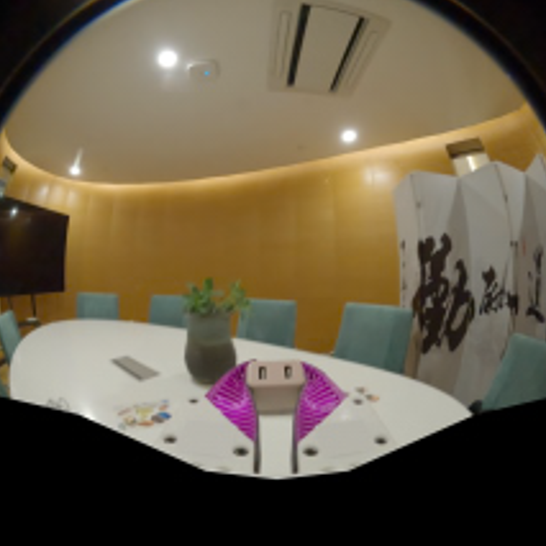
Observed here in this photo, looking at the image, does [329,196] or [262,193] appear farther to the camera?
[262,193]

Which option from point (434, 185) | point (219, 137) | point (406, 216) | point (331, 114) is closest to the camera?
point (434, 185)

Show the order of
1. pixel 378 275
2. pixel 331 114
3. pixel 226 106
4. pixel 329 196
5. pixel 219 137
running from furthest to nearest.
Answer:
1. pixel 329 196
2. pixel 378 275
3. pixel 219 137
4. pixel 331 114
5. pixel 226 106

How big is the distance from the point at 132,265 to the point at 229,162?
2.029 m

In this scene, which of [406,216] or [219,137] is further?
[219,137]

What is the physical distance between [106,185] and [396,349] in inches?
161.25

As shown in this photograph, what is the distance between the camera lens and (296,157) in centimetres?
257.8

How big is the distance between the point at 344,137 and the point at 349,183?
23.96 inches

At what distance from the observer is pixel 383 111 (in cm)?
147.2

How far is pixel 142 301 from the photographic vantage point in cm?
291.8

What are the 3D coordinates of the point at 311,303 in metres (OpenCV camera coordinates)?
(0.478, 0.382, 2.754)

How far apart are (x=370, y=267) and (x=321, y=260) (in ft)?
1.984

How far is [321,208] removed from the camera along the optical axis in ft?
8.784

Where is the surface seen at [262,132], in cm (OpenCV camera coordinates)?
(-11.3, -147.0, 200.5)

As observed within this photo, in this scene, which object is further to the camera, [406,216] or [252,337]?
[252,337]

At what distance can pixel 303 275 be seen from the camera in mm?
2801

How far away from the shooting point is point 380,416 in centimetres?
48.4

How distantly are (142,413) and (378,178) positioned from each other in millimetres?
2866

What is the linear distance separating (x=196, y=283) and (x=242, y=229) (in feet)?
3.402

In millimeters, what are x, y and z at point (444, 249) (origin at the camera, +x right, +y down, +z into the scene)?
(1071, -149, 1089)

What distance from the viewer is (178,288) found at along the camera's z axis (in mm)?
3137

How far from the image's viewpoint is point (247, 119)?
177.0 cm

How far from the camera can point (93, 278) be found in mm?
2519
